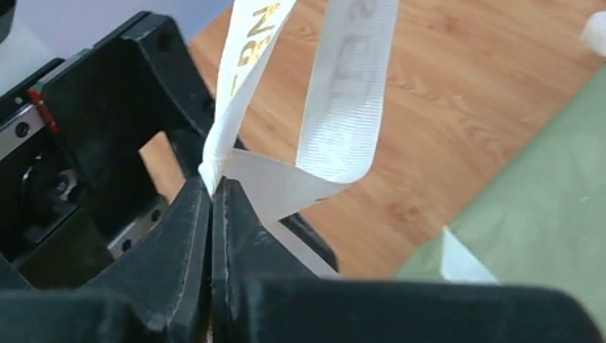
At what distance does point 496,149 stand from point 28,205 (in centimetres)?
42.8

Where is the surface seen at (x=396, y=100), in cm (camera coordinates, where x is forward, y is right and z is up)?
(59.5, 9.3, 7.3)

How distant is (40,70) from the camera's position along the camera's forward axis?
19.9cm

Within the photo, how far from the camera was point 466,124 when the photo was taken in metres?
0.553

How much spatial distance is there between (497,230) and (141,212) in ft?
0.896

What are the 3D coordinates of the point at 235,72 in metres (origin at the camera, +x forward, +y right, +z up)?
(0.140, -0.017, 0.025)

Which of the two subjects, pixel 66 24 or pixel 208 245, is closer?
pixel 208 245

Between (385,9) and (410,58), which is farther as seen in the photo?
(410,58)

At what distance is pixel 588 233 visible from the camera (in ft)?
1.320

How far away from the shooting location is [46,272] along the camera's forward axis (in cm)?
20.4

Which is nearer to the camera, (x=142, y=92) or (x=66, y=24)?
(x=142, y=92)

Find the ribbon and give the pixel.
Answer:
(318, 9)

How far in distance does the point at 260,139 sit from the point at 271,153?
0.024 m

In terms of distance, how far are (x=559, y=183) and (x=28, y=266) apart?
36.0cm

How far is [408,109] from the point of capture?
583 mm

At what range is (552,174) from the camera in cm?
43.1

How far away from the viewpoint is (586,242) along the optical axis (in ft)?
1.314

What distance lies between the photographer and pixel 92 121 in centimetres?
20.6
